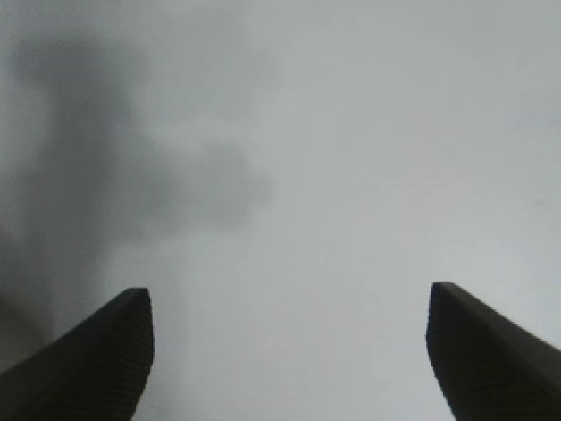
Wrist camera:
* **the point at <331, 96> distance to camera:** 0.333 m
* **estimated depth of the point at <464, 65>:** 0.325 m
* **the point at <97, 408> camera distance:** 0.092 m
* **distance camera to the point at <205, 23>:** 0.341 m
* **spatial distance the point at <489, 155> to the point at <331, 96>:** 0.118 m
